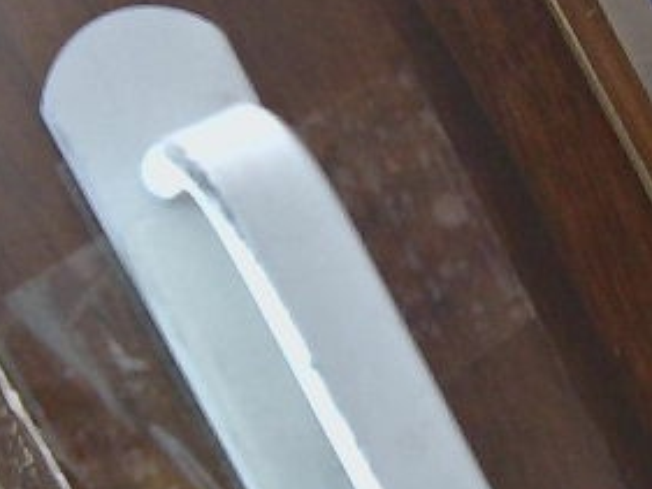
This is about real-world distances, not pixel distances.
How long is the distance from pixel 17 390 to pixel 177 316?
1.02 inches

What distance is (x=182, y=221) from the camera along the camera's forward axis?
0.156 m

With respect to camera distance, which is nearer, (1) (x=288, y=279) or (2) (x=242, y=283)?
(1) (x=288, y=279)

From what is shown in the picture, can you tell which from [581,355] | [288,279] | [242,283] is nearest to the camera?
[288,279]

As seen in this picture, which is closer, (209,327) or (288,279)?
(288,279)

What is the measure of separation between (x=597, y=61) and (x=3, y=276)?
0.661ft

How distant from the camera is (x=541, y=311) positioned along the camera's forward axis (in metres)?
0.293

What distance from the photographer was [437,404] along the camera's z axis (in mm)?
135

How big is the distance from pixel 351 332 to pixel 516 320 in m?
0.053

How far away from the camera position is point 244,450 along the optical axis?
156 mm

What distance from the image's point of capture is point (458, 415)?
17.2cm

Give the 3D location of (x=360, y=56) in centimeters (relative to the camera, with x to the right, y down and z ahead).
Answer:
(0.6, -3.0, 17.6)

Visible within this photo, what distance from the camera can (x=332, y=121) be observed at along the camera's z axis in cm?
17.3

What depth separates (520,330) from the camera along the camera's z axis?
0.178 meters

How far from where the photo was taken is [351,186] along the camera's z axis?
173mm

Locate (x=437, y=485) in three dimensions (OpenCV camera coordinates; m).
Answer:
(0.014, 0.030, 0.132)

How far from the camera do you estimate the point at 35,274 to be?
16.0 centimetres

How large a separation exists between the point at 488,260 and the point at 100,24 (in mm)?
70

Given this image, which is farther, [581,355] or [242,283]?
[581,355]

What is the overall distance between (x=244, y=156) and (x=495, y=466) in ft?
0.225

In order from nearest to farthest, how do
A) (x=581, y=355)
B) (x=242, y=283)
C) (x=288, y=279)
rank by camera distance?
(x=288, y=279), (x=242, y=283), (x=581, y=355)

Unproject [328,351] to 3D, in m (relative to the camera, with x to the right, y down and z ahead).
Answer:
(0.000, 0.013, 0.132)

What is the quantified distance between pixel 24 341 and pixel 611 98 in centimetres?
20.1
